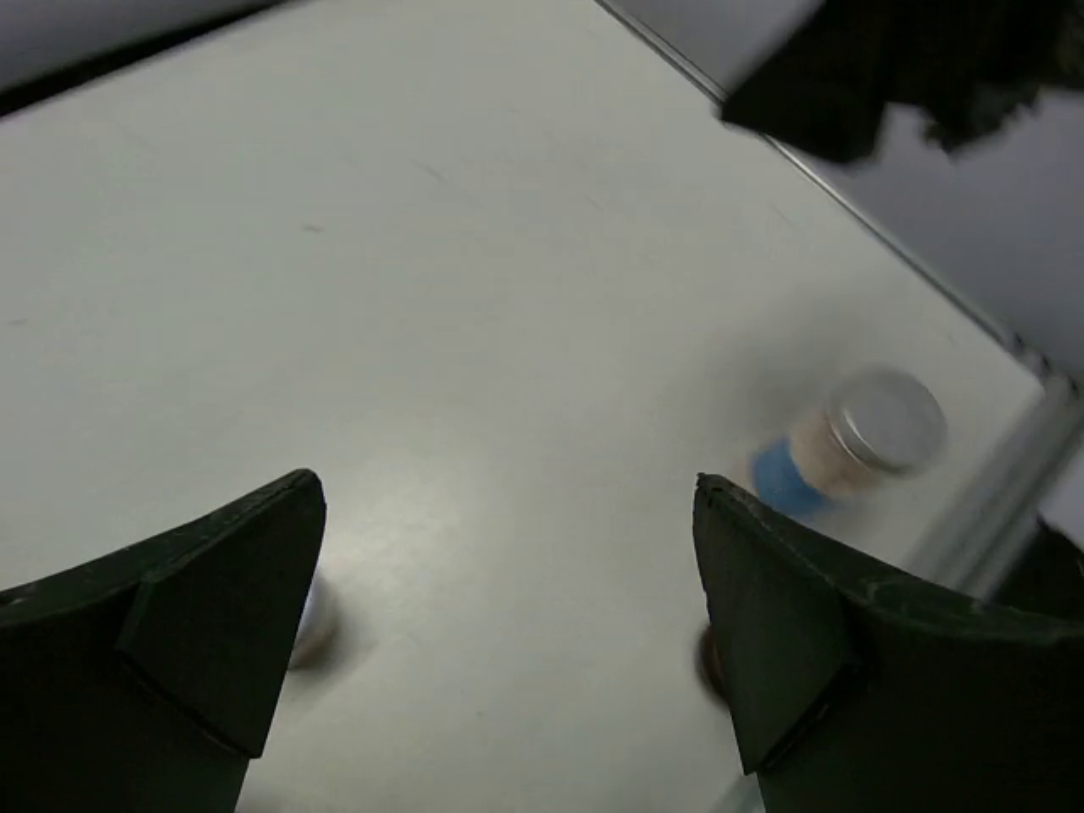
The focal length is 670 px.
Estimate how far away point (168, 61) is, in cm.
55.0
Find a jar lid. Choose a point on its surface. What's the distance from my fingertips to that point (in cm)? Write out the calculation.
Where the fingertips would meet: at (505, 488), depth ~ 14.9 cm
Jar lid: at (886, 419), depth ~ 34.5 cm
Forward = object depth - fingertip depth = 34.5 - 14.9 = 19.6 cm
Right of the fingertips ~ 19.2 cm
Down from the fingertips ~ -1.4 cm
Total distance = sqrt(forward**2 + right**2 + down**2) = sqrt(19.6**2 + 19.2**2 + (-1.4)**2) = 27.5 cm
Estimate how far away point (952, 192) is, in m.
0.589
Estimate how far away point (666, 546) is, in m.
0.453
